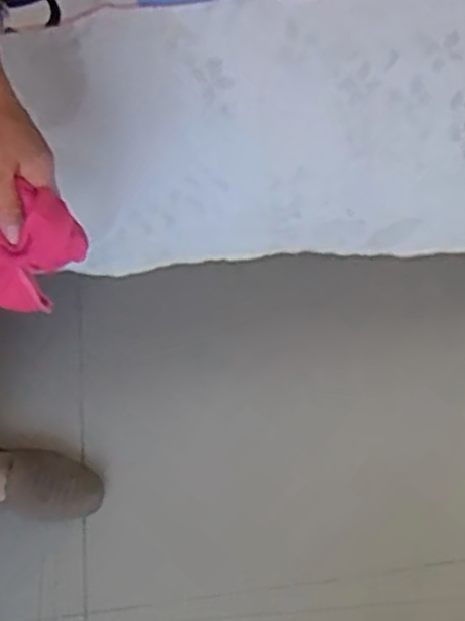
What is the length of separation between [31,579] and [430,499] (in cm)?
50.9

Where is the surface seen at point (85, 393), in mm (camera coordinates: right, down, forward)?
(-206, 116, 1123)

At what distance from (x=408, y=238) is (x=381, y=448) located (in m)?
0.28

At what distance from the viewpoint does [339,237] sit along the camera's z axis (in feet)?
3.43

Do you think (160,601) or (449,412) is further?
(449,412)

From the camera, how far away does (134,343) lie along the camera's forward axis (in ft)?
3.85

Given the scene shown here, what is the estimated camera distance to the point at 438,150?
3.139 feet

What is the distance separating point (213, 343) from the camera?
118.1cm

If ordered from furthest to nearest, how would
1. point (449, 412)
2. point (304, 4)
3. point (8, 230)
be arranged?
point (449, 412)
point (304, 4)
point (8, 230)

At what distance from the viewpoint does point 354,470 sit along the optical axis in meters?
1.08

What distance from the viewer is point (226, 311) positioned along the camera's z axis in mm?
1201

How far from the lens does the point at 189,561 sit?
3.203 feet

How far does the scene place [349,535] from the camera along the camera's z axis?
3.314 feet

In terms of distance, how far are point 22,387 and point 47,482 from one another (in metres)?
0.19

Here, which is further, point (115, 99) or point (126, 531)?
point (126, 531)

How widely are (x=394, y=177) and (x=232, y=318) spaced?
34.2cm

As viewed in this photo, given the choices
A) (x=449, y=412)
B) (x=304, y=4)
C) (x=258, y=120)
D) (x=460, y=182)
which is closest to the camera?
(x=304, y=4)

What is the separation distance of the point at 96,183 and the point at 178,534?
0.45 metres

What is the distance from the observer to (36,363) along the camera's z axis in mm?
1124

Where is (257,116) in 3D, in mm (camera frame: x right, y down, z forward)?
(27, -209, 887)

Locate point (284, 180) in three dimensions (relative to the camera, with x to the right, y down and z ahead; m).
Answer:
(0.062, -0.152, 0.960)

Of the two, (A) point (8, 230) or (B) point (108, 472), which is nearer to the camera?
(A) point (8, 230)

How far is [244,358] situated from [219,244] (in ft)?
0.69
